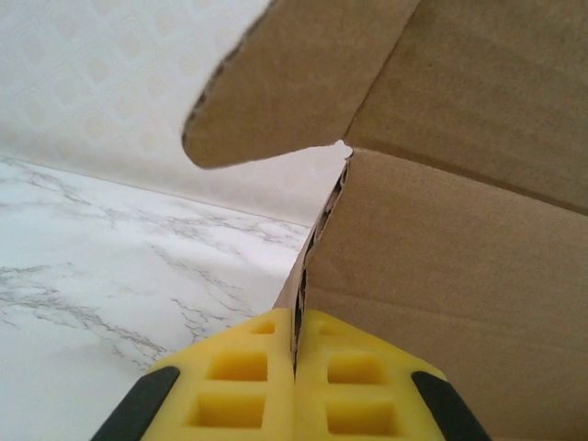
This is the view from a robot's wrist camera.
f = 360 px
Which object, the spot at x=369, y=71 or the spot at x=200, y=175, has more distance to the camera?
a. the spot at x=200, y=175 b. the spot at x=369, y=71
a
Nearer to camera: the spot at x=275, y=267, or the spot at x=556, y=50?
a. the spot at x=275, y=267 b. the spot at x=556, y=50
b
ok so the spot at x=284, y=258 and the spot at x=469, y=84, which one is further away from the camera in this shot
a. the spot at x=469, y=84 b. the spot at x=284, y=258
b
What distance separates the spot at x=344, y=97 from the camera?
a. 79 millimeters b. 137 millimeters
a
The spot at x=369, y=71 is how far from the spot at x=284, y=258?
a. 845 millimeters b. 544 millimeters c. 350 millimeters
c
